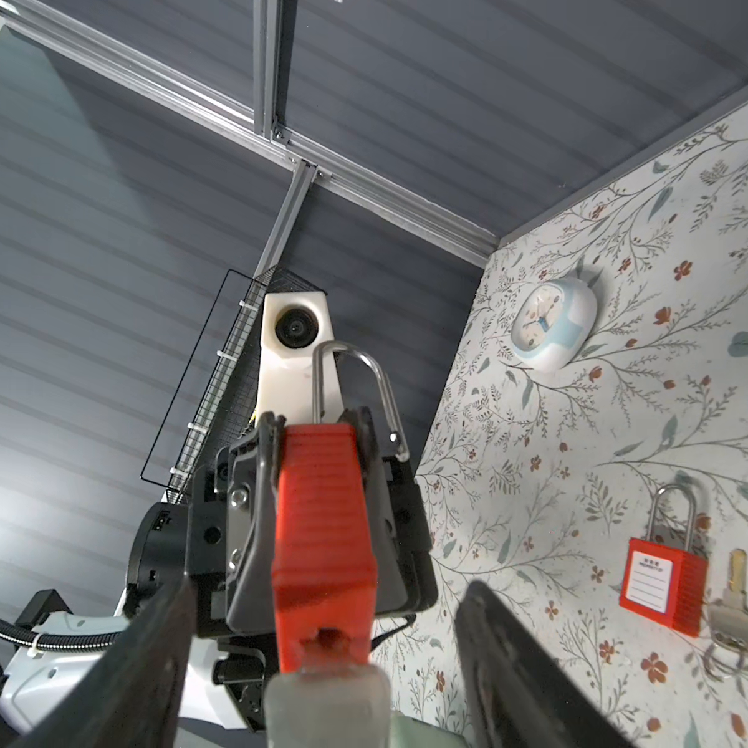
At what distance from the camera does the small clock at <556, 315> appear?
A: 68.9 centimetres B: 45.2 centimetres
B: 45.2 centimetres
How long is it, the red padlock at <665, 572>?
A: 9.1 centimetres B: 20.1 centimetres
A: 9.1 centimetres
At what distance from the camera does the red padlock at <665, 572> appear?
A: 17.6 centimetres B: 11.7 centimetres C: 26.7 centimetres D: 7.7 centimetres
C: 26.7 centimetres
